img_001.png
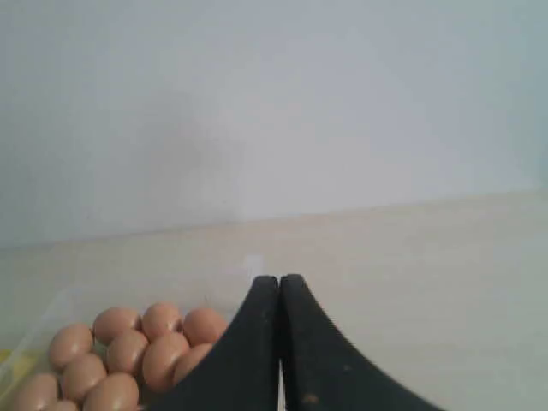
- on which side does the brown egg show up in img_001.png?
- left
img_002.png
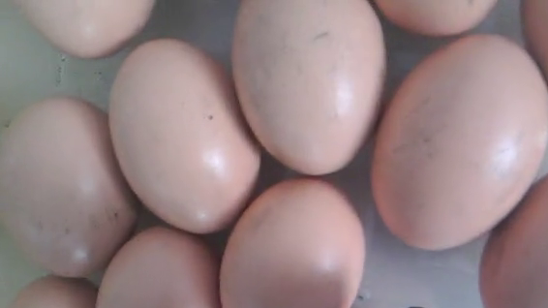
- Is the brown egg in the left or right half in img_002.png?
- right
